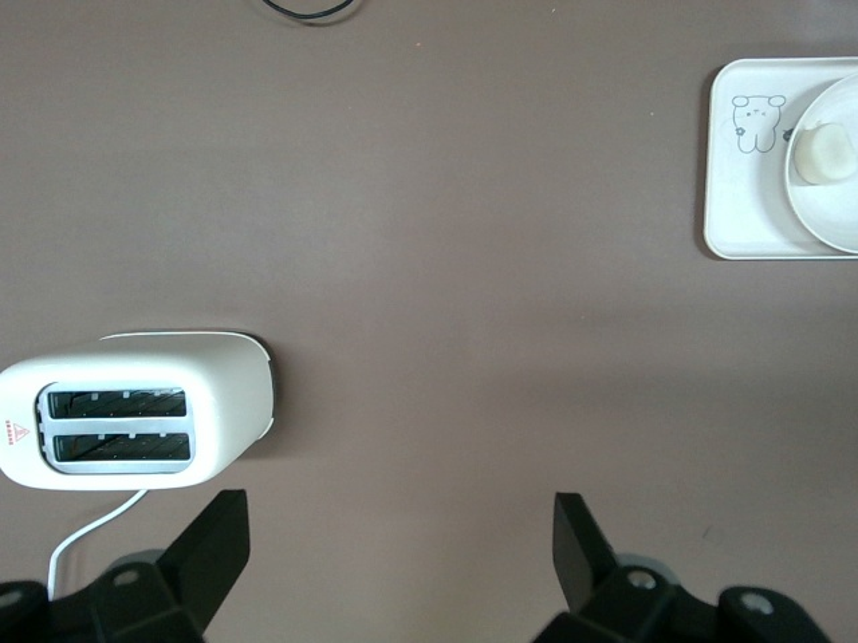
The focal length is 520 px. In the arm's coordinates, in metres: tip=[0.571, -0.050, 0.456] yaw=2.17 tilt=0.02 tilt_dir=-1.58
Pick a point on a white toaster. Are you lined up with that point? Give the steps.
White toaster: pixel (136, 422)
Going straight down, the gripper lands at: (430, 349)
Error right in the image ≈ -0.279 m
Error up in the image ≈ -0.049 m
Image right, in the arm's axes = (cos(yaw), sin(yaw)) = (cos(2.17), sin(2.17)) = (-0.564, 0.826)
Image up, in the arm's axes = (-sin(yaw), cos(yaw)) = (-0.826, -0.564)
Move = error right × image right + error up × image up = -0.279 × (-0.564, 0.826) + (-0.049) × (-0.826, -0.564) = (0.198, -0.203) m
Target = tip + move = (0.571, -0.050) + (0.198, -0.203) = (0.769, -0.253) m
Length of the move = √(0.198² + (-0.203)²) = 0.284 m
Lined up (within 0.02 m)? 0.284 ≥ 0.02, so no
